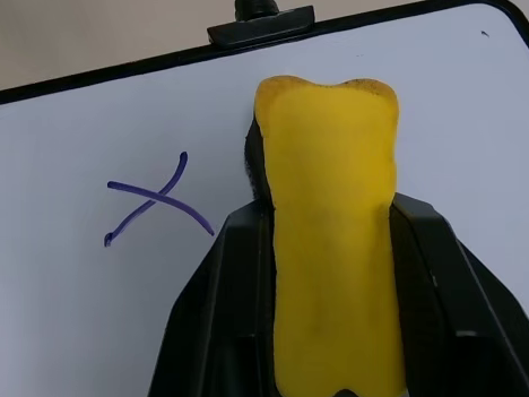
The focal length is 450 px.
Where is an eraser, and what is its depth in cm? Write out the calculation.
Position in the image: (332, 243)
Opposite edges: (325, 85), (334, 393)
Size in pixels = √((334 − 325)² + (393 − 85)²) = 308 px
True size ≈ 6.3 cm
Depth = focal length × true size / size in pixels = 450 × 6.3 / 308 = 9.2 cm
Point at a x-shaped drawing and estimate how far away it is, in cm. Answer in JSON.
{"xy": [158, 199], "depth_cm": 11.3}
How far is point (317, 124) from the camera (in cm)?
9.7
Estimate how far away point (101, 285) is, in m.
0.10
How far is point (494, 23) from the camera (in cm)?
13.1
